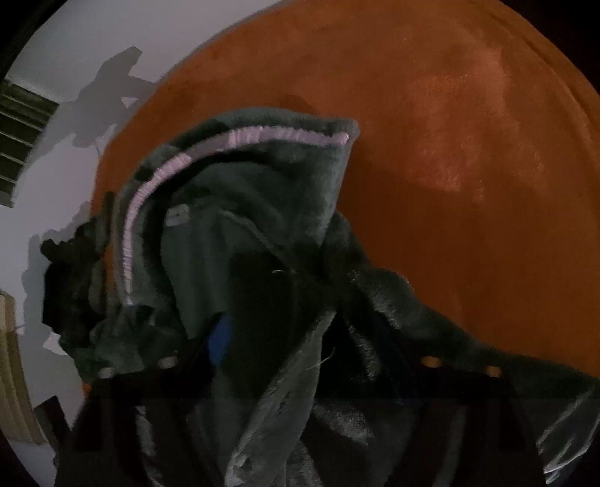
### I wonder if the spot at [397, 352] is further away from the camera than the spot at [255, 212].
no

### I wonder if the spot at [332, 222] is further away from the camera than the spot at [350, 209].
no

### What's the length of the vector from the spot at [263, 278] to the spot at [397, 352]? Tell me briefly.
About 0.12 m.

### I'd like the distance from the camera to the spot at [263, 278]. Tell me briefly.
Around 0.17 m.

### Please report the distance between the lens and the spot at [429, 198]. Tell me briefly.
Somewhere near 0.15 m.

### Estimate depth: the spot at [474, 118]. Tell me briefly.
0.13 m, roughly.

